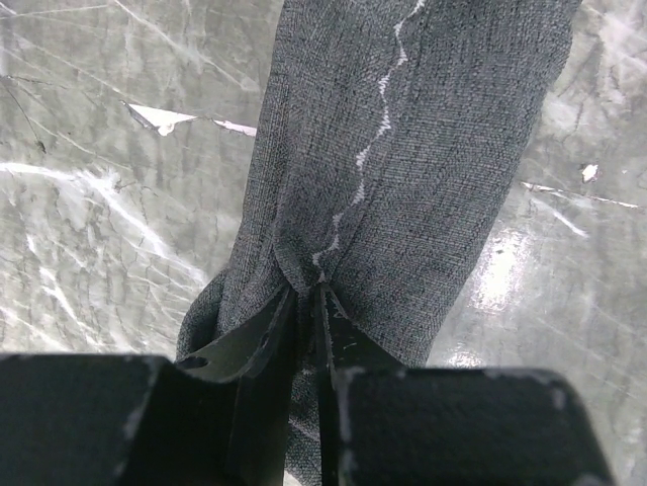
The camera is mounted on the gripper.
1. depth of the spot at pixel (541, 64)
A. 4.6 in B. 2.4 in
A
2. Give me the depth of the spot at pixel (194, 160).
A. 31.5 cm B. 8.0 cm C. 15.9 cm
C
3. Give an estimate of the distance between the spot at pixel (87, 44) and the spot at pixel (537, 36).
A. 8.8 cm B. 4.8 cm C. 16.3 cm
C
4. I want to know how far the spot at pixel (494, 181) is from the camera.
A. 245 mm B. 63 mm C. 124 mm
C
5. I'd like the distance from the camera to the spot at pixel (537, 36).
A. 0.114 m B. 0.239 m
A
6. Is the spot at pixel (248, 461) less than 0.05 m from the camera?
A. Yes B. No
B
